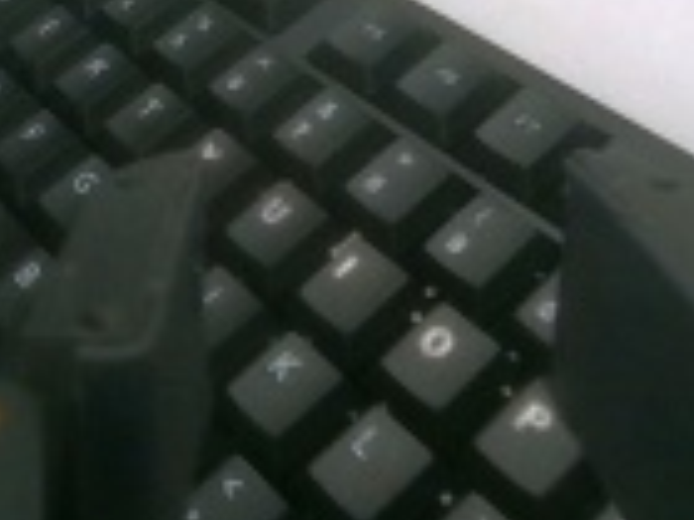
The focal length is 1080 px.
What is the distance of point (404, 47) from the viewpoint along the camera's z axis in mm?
199

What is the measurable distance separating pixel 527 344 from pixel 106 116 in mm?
96

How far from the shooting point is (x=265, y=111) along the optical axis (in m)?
0.20

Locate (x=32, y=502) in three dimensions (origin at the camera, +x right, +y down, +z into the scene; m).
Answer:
(-0.018, 0.014, 0.061)

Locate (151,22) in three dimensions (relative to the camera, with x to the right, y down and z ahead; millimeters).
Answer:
(-40, -49, 217)

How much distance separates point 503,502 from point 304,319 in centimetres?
4.2

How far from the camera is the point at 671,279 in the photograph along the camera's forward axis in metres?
0.08

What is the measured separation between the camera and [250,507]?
0.15m

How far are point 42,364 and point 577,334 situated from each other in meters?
0.05

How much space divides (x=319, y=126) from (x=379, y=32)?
0.02m

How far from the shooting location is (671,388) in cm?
8.1

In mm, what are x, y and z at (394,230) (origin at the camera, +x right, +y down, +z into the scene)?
(7, -5, 176)

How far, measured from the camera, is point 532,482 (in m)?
0.15

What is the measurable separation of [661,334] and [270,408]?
0.290 ft

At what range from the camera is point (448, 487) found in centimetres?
15.4

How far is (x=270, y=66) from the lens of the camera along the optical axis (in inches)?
7.94

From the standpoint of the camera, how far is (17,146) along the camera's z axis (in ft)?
0.67
